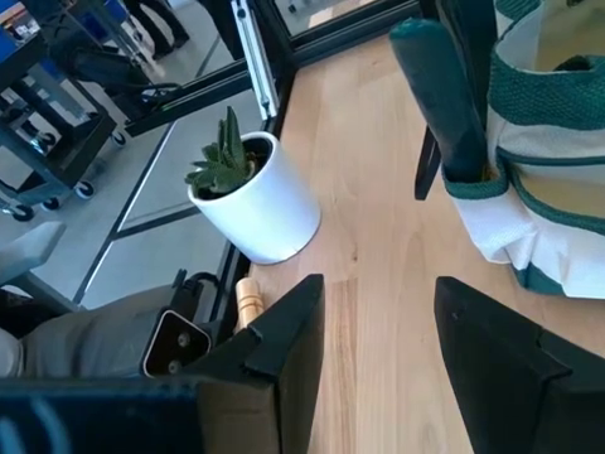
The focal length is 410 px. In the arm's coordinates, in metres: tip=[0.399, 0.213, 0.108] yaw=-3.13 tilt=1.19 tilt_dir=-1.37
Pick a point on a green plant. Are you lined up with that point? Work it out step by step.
Green plant: pixel (223, 172)
Spot straight below the gripper: (479, 434)
Error right in the image ≈ -0.120 m
Error up in the image ≈ 0.159 m
Image right, in the arm's axes = (cos(yaw), sin(yaw)) = (cos(-3.13), sin(-3.13)) = (-1.000, -0.012)
Image up, in the arm's axes = (-sin(yaw), cos(yaw)) = (0.012, -1.000)
Move = error right × image right + error up × image up = -0.120 × (-1.000, -0.012) + 0.159 × (0.012, -1.000) = (0.122, -0.158) m
Goal = tip + move = (0.399, 0.213) + (0.122, -0.158) = (0.521, 0.055) m
Distance to move = √(0.122² + (-0.158)²) = 0.200 m
Lined up (within 0.02 m)? 0.200 ≥ 0.02, so no
